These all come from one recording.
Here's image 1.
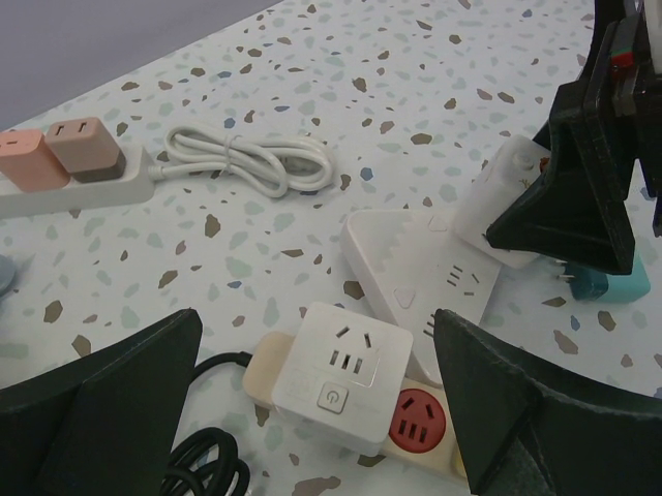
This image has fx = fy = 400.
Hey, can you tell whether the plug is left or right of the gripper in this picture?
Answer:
left
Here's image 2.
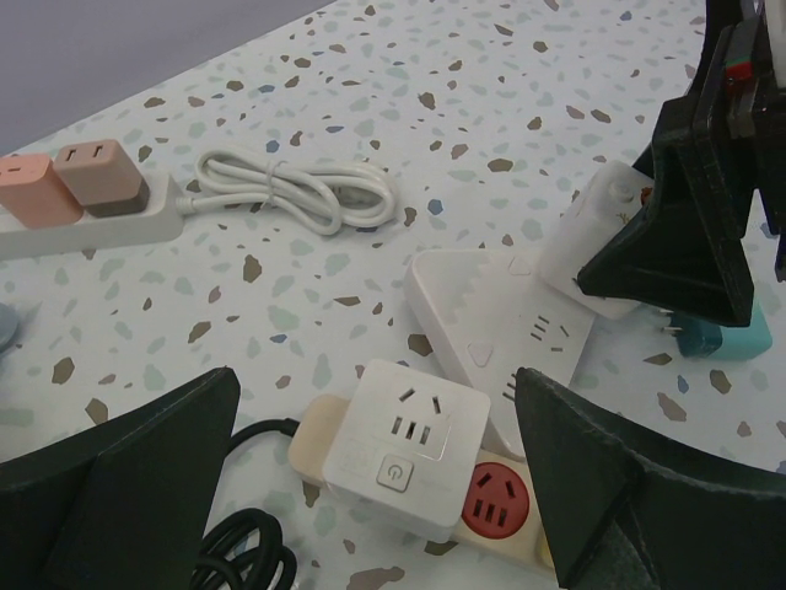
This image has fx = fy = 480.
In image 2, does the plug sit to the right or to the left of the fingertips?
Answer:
left
